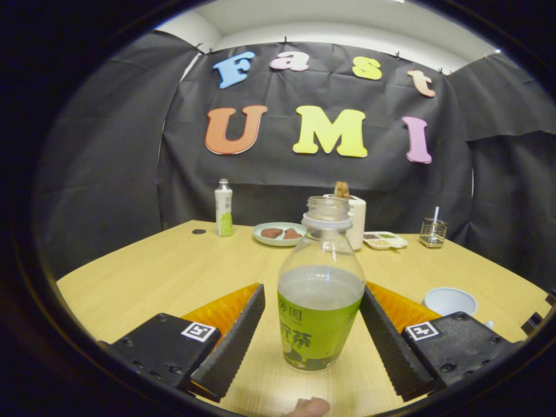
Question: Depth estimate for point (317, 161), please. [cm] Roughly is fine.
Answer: 78cm

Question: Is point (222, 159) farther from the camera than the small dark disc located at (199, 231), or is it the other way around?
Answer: point (222, 159)

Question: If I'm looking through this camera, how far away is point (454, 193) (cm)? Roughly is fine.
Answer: 67cm

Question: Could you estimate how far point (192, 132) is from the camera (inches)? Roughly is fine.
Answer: 32in

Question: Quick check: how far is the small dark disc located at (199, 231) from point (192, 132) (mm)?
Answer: 588mm

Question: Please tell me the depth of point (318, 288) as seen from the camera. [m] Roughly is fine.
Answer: 0.10m

